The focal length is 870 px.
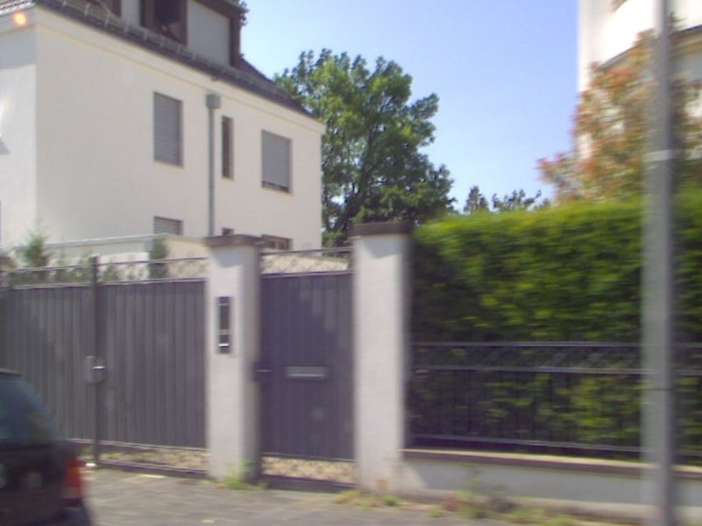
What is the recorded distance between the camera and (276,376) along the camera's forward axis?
796cm

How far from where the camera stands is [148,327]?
870 cm

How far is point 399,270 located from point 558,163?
3.37 m

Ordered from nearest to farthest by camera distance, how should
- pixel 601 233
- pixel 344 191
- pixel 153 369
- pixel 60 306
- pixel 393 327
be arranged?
pixel 601 233
pixel 393 327
pixel 153 369
pixel 60 306
pixel 344 191

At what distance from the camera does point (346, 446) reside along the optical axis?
757cm

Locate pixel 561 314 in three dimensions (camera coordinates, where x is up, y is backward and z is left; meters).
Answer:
(-0.40, -6.90, -1.63)

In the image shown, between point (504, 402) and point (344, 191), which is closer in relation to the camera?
point (504, 402)

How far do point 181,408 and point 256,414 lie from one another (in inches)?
33.6

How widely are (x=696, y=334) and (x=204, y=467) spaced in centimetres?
500

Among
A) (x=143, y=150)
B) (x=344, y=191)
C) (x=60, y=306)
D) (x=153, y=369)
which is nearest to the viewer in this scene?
(x=153, y=369)

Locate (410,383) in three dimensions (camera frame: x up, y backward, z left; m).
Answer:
(-0.99, -7.34, -0.49)

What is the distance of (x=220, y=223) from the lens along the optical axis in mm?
23400

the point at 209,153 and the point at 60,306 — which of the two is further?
the point at 209,153

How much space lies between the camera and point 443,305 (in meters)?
7.38

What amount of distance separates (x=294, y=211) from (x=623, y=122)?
18361mm

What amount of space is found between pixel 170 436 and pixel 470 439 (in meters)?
3.11

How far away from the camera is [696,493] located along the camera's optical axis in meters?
6.02

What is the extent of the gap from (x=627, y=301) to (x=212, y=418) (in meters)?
3.82

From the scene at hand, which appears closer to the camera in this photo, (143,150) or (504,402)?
(504,402)

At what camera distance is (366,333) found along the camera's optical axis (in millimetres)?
7423

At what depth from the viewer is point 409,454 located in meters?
7.11

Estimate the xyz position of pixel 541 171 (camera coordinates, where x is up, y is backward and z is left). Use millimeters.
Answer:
(909, -9359, -1980)

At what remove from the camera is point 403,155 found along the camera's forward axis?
46207 millimetres
